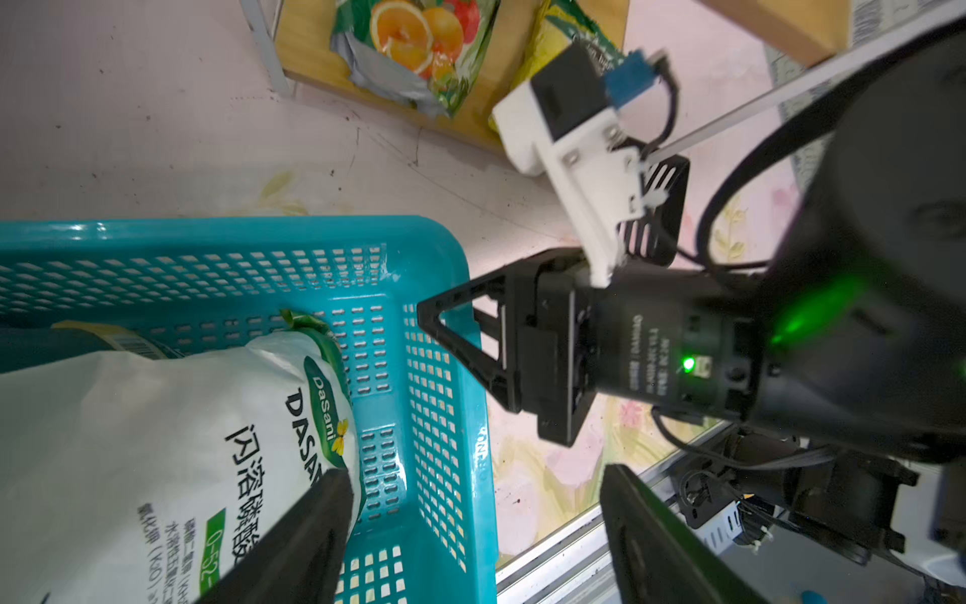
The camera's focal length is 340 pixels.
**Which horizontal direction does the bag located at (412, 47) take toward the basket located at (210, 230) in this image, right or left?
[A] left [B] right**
[A] left

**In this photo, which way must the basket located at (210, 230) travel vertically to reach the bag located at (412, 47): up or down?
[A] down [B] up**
[B] up

